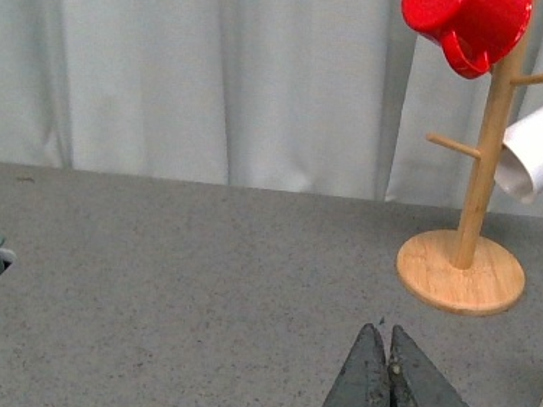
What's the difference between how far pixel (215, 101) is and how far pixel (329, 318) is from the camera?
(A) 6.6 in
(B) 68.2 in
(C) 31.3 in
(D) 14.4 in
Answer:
(A) 6.6 in
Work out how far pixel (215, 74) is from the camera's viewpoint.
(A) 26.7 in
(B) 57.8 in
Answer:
(A) 26.7 in
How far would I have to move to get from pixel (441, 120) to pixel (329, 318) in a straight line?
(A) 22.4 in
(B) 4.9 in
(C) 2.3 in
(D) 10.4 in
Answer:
(D) 10.4 in
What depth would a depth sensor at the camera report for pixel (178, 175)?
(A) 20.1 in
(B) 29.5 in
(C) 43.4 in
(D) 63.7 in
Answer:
(B) 29.5 in
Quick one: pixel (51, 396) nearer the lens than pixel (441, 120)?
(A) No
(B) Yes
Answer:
(B) Yes
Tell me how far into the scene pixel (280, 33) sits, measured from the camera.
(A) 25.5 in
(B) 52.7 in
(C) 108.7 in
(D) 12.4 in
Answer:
(A) 25.5 in
